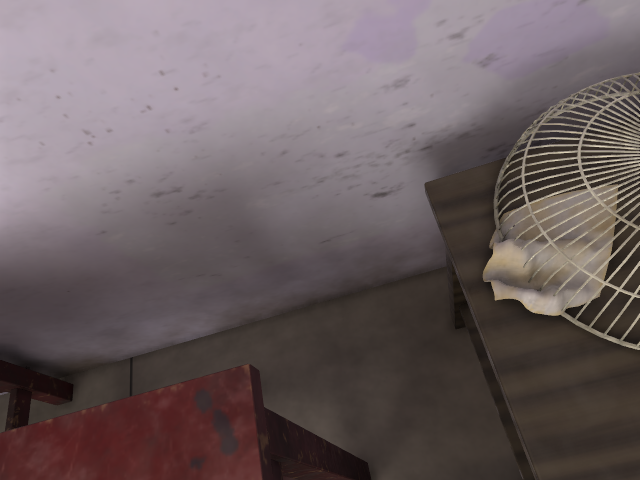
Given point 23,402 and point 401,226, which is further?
point 23,402

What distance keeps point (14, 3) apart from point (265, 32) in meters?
0.276

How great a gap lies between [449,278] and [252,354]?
1.921 ft

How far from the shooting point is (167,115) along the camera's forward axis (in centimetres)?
69.8

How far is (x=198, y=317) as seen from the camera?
126.1 cm

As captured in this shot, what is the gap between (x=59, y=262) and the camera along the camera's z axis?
0.946 meters

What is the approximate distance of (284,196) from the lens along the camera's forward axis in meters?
0.906

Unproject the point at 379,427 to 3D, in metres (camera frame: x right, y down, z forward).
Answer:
(0.138, 0.434, 1.137)

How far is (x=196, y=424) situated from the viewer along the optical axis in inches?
18.07

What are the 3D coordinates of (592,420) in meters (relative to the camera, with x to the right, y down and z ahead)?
(0.307, 0.203, 0.553)

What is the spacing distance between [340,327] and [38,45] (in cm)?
92.1

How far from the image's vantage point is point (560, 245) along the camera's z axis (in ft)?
2.071

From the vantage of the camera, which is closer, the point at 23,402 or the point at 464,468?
the point at 464,468

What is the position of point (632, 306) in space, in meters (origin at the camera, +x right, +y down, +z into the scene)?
(0.381, 0.081, 0.599)

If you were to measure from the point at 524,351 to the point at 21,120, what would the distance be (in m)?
0.719

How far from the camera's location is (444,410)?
1119 millimetres

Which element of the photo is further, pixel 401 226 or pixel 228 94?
pixel 401 226

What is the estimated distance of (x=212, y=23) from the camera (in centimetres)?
59.4

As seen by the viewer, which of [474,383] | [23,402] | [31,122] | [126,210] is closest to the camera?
[31,122]

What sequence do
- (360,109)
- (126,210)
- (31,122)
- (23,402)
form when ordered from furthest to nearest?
(23,402)
(126,210)
(360,109)
(31,122)

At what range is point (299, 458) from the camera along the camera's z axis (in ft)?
2.001

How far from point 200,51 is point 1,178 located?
0.377 metres

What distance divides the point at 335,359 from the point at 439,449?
0.318m
